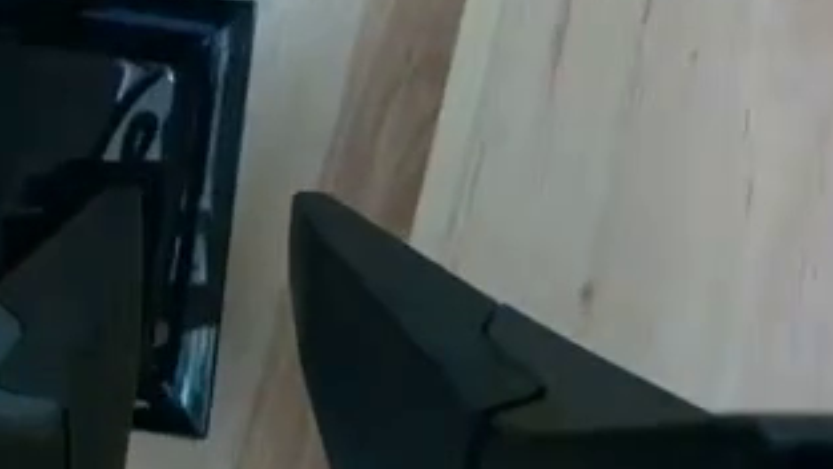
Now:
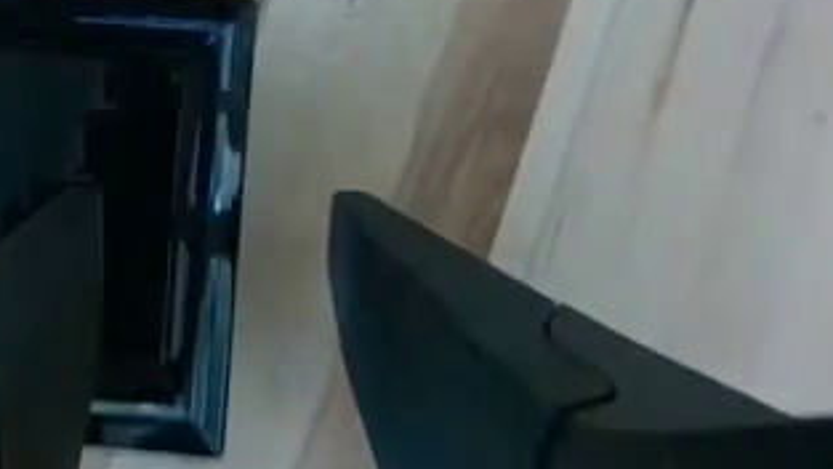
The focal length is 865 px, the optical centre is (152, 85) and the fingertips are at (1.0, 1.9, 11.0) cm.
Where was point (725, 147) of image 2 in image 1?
[618, 87]
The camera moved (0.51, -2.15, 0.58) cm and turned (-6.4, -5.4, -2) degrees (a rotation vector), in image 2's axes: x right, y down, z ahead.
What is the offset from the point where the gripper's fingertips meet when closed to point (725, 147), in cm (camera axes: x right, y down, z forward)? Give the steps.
Same point in image 1: (618, 87)
Lens distortion: small
Corrected for the turn = (618, 87) rotated by (6.4, 5.4, 2) degrees = (733, 6)
Disparity in y = 6 − 147 = -141 px
Pixels from centre = 6 − 85 = -79 px
Depth = (focal length × move down − pixels from centre × move ahead) ÷ disparity = (865 × (-2.15) − (-79) × 0.58) ÷ (-141) = (-1859.75 − (-45.82)) ÷ (-141) = -1813.93 ÷ (-141) = 12.9 cm
Right of the camera = (x − centre x) × depth ÷ focal length = (725 − 152) × 12.9 ÷ 865 = 8.5 cm
Down from the camera = (y − centre y) × depth ÷ focal length = (147 − 85) × 12.9 ÷ 865 = 0.9 cm
From the fingertips = (right, down, depth) − fingertips = (8.5, 0.9, 12.9) − (1.0, 1.9, 11.0) = (7.5, -1.0, 1.9) cm
Would closing now pinch that exact spot? no
